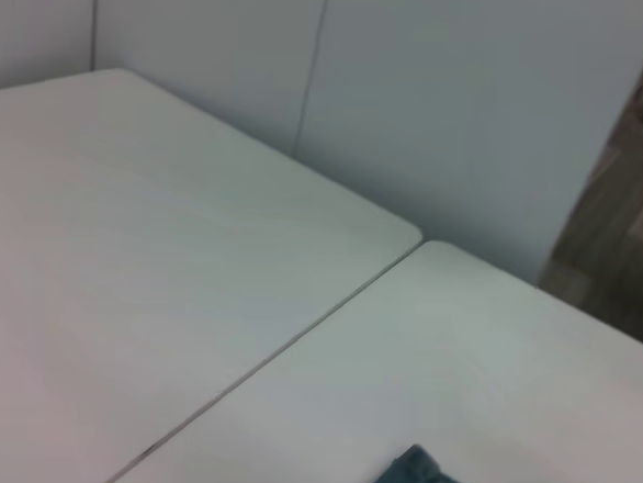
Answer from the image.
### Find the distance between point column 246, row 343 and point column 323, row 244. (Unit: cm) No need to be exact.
19cm

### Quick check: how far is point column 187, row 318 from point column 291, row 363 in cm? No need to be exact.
11cm

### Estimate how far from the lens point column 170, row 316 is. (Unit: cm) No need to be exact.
61cm

